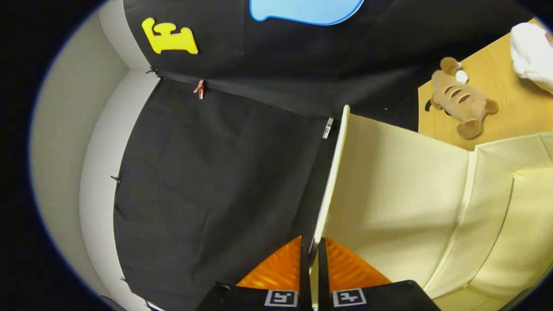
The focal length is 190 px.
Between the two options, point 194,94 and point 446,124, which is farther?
point 194,94

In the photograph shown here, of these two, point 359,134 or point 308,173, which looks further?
point 308,173

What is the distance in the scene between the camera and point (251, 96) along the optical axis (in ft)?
3.060

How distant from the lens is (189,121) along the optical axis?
0.939 metres

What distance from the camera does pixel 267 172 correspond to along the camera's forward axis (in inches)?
32.47

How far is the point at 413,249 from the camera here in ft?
0.472

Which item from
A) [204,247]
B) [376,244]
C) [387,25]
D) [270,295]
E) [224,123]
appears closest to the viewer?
[270,295]

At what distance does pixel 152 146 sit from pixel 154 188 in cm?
26.6

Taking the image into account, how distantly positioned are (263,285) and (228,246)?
0.790 m

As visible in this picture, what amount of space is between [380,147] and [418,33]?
49.7 centimetres

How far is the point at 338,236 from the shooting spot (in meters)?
0.149

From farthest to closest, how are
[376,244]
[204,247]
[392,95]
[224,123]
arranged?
[224,123] > [204,247] > [392,95] > [376,244]

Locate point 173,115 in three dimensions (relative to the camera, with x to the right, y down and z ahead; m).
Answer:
(-0.584, -0.249, 0.962)

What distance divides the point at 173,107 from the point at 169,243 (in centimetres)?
81.9

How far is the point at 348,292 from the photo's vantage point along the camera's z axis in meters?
0.060

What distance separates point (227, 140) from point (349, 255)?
842 millimetres

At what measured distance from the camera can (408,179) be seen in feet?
0.502

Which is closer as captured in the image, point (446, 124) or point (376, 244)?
point (376, 244)

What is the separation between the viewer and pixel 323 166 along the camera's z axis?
2.655 feet

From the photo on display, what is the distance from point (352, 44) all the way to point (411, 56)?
0.194 m

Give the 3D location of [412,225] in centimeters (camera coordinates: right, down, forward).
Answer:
(13.3, 8.3, 14.7)

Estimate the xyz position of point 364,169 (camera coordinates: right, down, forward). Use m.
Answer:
(0.076, 0.014, 0.155)

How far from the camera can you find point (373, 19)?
1.127ft
